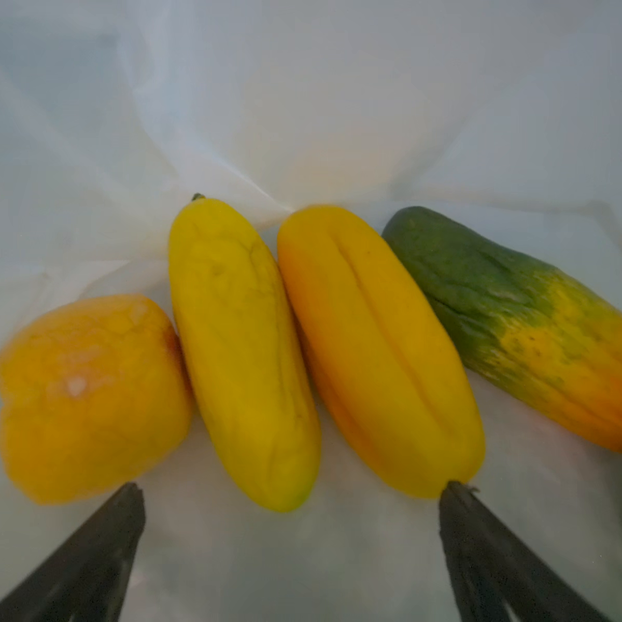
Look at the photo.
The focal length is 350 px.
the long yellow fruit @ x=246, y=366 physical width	4.2cm
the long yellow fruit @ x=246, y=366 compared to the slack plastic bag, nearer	The long yellow fruit
